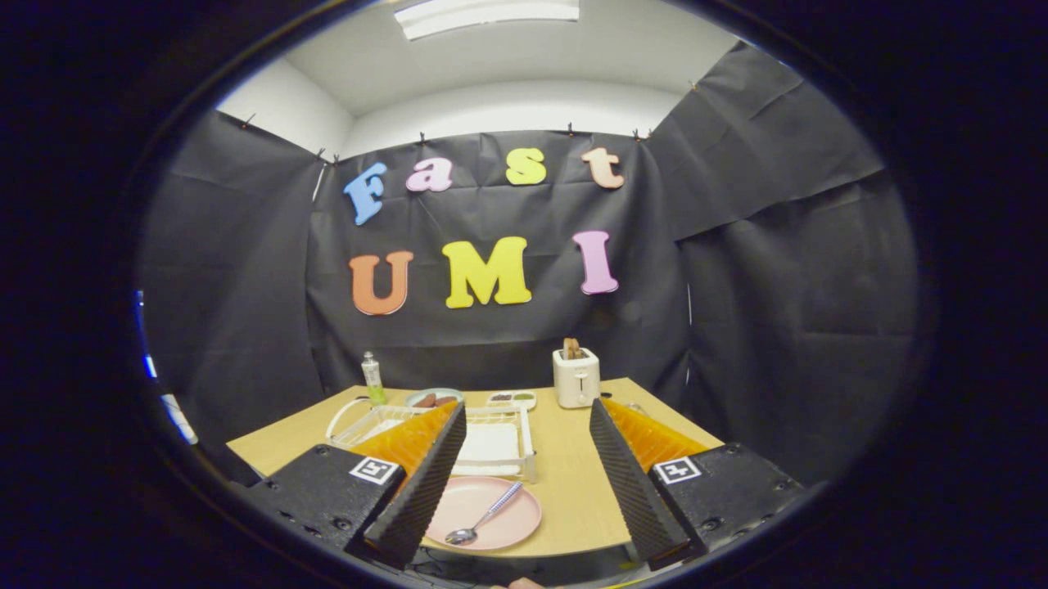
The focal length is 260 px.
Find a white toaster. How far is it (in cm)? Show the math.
Pixel: (575, 375)
Endpoints: (553, 379), (600, 376)
Apparent size = sqrt((600 - 553)^2 + (379 - 376)^2) = 47 px
Actual size: about 13.4 cm
Distance = focal length * actual size / apparent size = 260 * 13.4 / 47 = 74.1 cm
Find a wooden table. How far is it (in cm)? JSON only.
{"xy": [574, 483], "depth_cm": 33.6}
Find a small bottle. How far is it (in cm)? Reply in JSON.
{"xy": [373, 377], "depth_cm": 72.3}
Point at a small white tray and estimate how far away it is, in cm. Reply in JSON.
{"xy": [511, 399], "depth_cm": 78.9}
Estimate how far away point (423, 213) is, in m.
1.04
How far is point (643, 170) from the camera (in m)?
1.14
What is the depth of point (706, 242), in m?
0.90
